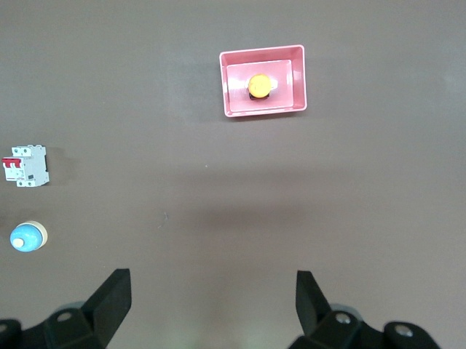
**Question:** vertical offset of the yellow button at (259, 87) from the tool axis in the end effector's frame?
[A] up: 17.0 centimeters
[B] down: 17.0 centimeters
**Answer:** [A]

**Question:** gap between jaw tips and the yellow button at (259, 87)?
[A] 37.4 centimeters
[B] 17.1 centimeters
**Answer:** [A]

